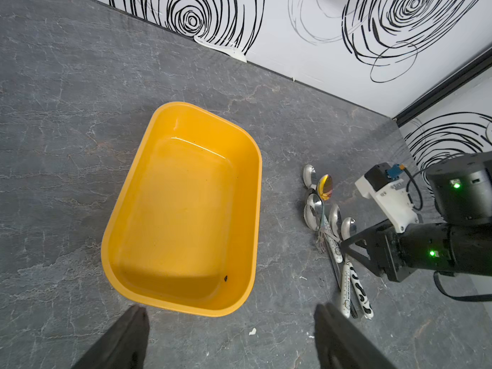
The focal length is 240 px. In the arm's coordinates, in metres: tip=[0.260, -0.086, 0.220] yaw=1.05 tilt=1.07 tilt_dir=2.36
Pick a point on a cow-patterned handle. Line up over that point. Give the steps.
Cow-patterned handle: pixel (359, 291)
Going straight down, the gripper lands at: (144, 325)
Error right in the picture ≈ 0.343 m
Error up in the picture ≈ 0.050 m
Picture right, in the arm's axes = (cos(yaw), sin(yaw)) = (cos(1.05), sin(1.05)) = (0.498, 0.867)
Picture up, in the arm's axes = (-sin(yaw), cos(yaw)) = (-0.867, 0.498)
Move = error right · picture right + error up · picture up = 0.343 · (0.498, 0.867) + 0.050 · (-0.867, 0.498) = (0.127, 0.322) m
New position = tip + move = (0.260, -0.086) + (0.127, 0.322) = (0.387, 0.236) m
Length of the move = √(0.127² + 0.322²) = 0.346 m
Lined up already (within 0.02 m)? 0.346 ≥ 0.02, so no
